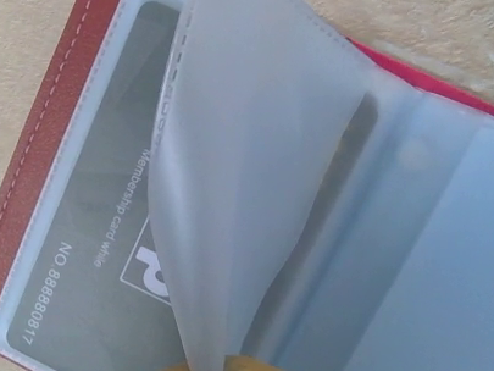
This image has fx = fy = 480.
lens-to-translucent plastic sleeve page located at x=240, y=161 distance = 8 cm.
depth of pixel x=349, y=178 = 10 cm.
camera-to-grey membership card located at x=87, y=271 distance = 11 cm.
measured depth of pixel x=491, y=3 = 10 cm.
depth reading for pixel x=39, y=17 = 11 cm.
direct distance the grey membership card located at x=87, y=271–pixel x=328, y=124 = 6 cm.
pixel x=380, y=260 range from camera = 10 cm.
